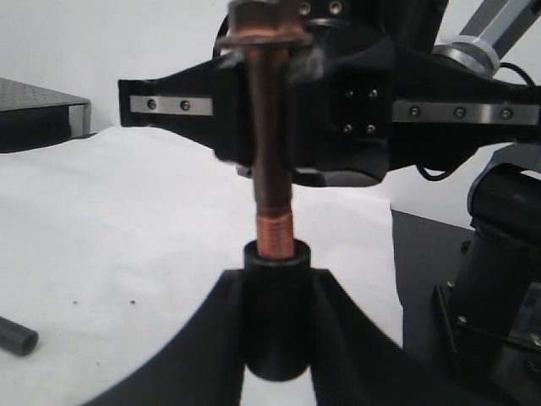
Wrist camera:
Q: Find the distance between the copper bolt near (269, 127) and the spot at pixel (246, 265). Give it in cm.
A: Around 3.6 cm.
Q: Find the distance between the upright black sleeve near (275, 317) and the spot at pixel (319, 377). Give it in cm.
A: Around 1.7 cm.
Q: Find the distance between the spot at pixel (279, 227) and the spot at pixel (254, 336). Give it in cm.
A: Around 2.8 cm.
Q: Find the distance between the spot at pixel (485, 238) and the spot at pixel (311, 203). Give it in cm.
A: Around 32.2 cm.
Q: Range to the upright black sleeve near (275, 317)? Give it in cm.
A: I'd estimate 10.2 cm.
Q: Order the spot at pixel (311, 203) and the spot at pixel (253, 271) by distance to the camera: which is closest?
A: Closer: the spot at pixel (253, 271)
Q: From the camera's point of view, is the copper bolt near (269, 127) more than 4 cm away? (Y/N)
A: Y
